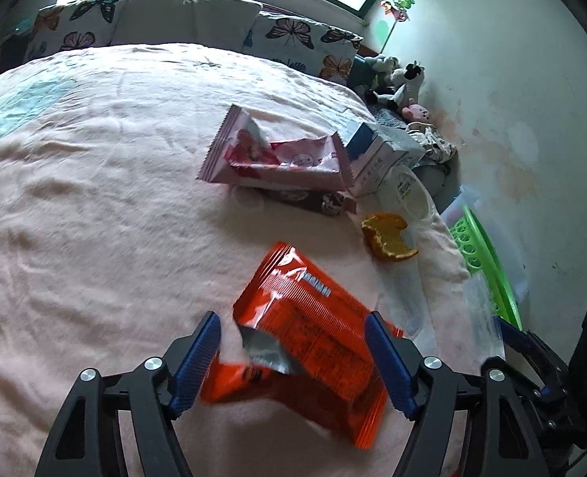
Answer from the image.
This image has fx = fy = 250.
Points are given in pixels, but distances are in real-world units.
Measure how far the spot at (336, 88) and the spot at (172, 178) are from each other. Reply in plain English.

About 44.7 centimeters, straight-line.

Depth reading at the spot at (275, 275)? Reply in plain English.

Close to 13.5 centimeters.

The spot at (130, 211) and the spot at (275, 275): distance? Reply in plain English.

Close to 9.9 centimeters.

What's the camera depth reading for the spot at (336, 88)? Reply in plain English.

It's 45.2 centimeters away.

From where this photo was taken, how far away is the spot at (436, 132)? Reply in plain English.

Approximately 100.5 centimeters.

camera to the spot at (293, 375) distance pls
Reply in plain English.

It's roughly 10.2 centimeters from the lens.

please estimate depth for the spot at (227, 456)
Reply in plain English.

Maybe 7.8 centimeters.

